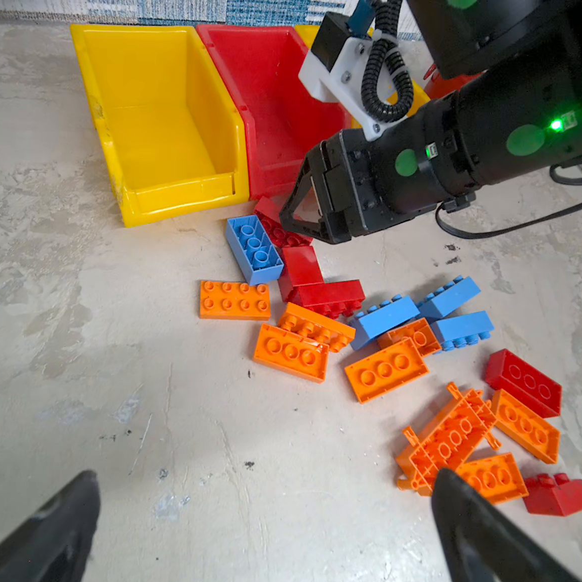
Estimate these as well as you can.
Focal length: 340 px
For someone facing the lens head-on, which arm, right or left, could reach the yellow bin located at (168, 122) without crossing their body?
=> right
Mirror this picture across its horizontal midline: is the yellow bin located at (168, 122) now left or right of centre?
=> left
